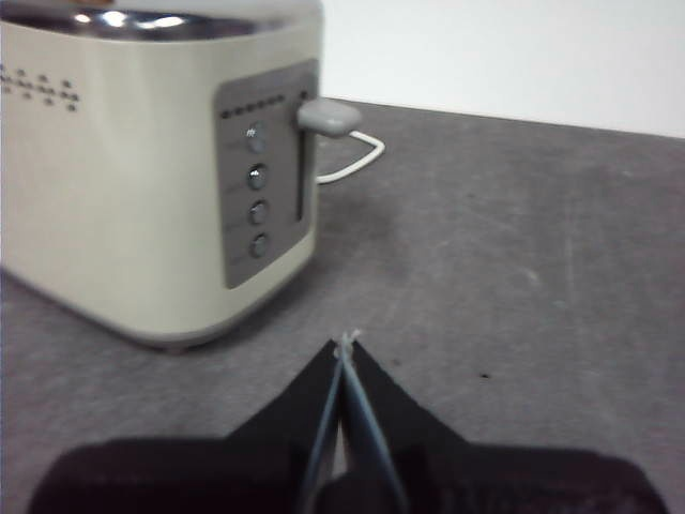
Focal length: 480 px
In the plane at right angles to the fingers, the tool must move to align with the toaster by 75 mm to the left and 52 mm up.
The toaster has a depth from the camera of 195 mm.
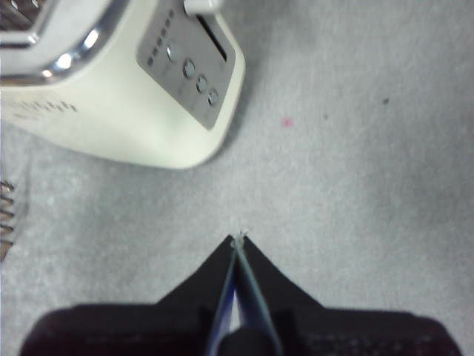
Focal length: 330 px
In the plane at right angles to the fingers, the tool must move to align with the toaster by 73 mm to the left and 53 mm up.
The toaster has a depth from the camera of 207 mm.
